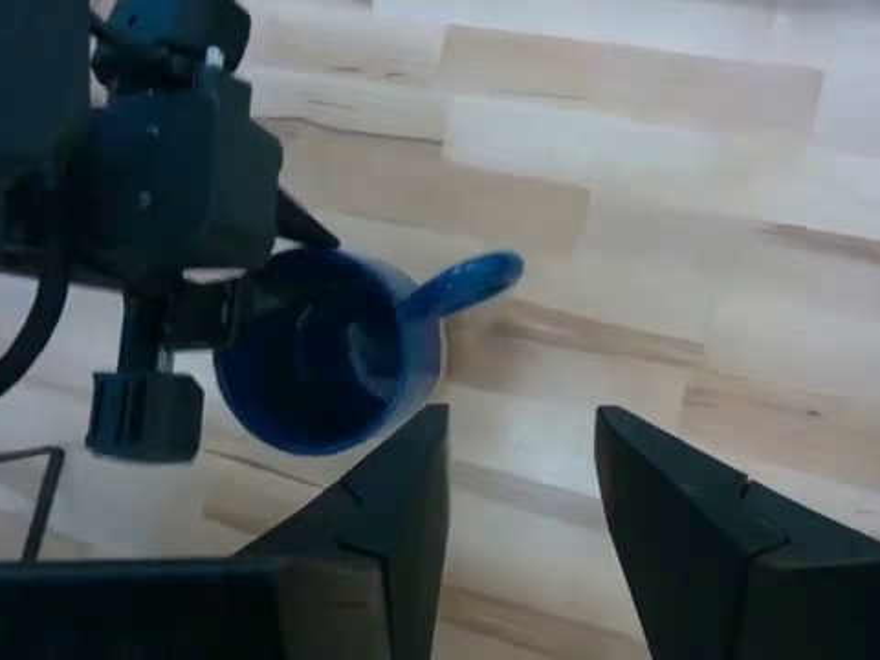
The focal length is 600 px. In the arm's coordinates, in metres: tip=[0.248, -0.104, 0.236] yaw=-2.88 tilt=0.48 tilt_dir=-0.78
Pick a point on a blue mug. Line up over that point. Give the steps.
Blue mug: pixel (330, 363)
Going straight down, the gripper lands at: (607, 379)
Error right in the picture ≈ -0.160 m
Error up in the picture ≈ 0.009 m
Picture right, in the arm's axes = (cos(yaw), sin(yaw)) = (cos(-2.88), sin(-2.88)) = (-0.966, -0.259)
Picture up, in the arm's axes = (-sin(yaw), cos(yaw)) = (0.259, -0.966)
Move = error right × picture right + error up × picture up = -0.160 × (-0.966, -0.259) + 0.009 × (0.259, -0.966) = (0.157, 0.033) m
New position = tip + move = (0.248, -0.104) + (0.157, 0.033) = (0.405, -0.071) m
Length of the move = √(0.157² + 0.033²) = 0.160 m
Lined up to begin with (within 0.02 m)? 0.160 ≥ 0.02, so no
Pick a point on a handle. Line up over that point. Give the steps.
Handle: pixel (481, 275)
Going straight down, the gripper lands at: (607, 379)
Error right in the picture ≈ -0.055 m
Error up in the picture ≈ 0.052 m
Picture right, in the arm's axes = (cos(yaw), sin(yaw)) = (cos(-2.88), sin(-2.88)) = (-0.966, -0.259)
Picture up, in the arm's axes = (-sin(yaw), cos(yaw)) = (0.259, -0.966)
Move = error right × picture right + error up × picture up = -0.055 × (-0.966, -0.259) + 0.052 × (0.259, -0.966) = (0.067, -0.036) m
New position = tip + move = (0.248, -0.104) + (0.067, -0.036) = (0.315, -0.140) m
Length of the move = √(0.067² + (-0.036)²) = 0.076 m
Lined up to begin with (within 0.02 m)? 0.076 ≥ 0.02, so no
